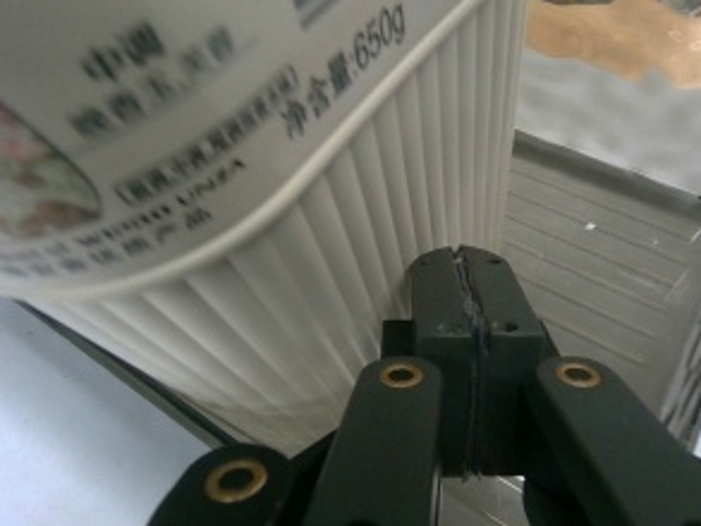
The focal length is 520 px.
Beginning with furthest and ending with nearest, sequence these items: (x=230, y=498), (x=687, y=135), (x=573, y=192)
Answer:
1. (x=573, y=192)
2. (x=687, y=135)
3. (x=230, y=498)

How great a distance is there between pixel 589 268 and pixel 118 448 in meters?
0.163

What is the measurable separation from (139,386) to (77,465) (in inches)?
1.12

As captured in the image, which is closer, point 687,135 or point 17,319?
point 687,135

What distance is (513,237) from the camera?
0.591 ft

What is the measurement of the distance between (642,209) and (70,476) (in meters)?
0.208

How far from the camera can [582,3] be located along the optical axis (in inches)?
5.82

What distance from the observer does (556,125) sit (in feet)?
0.620

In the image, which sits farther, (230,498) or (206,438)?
(206,438)

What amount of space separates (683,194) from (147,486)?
0.661 ft

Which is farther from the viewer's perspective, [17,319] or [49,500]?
[17,319]

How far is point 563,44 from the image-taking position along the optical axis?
0.530 ft

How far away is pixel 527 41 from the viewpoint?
0.169 m

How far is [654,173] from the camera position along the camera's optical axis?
17.6 cm

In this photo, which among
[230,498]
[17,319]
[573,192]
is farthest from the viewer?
[17,319]

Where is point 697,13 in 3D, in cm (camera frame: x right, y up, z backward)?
(9.5, 6.8, -13.1)

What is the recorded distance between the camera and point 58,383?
0.188 meters

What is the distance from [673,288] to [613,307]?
2.1 centimetres

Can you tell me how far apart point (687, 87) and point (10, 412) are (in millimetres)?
241

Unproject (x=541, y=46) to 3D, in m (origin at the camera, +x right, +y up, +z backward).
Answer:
(0.064, 0.073, -0.167)

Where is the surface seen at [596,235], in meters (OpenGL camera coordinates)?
(0.086, 0.010, -0.174)

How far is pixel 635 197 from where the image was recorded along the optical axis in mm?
177

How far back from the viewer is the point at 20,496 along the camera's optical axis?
0.561ft
